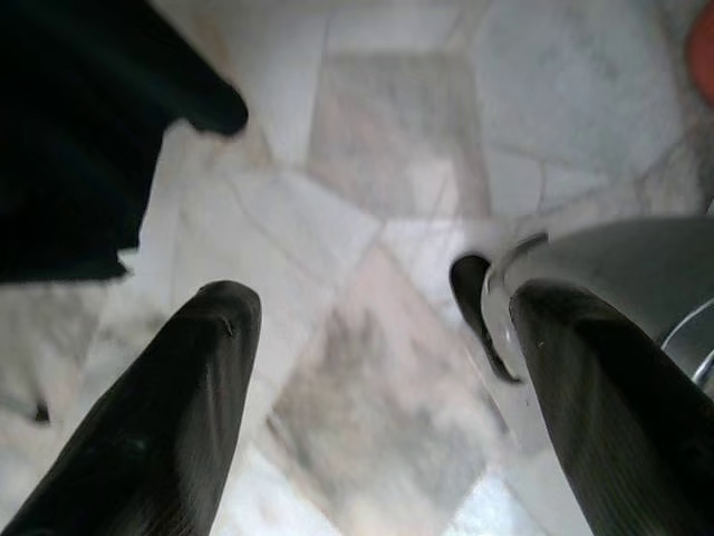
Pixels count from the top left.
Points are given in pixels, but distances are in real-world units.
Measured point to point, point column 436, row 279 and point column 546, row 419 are 58.0cm apart.
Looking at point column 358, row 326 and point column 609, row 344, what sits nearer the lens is point column 609, row 344.
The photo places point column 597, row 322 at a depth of 7.5cm.
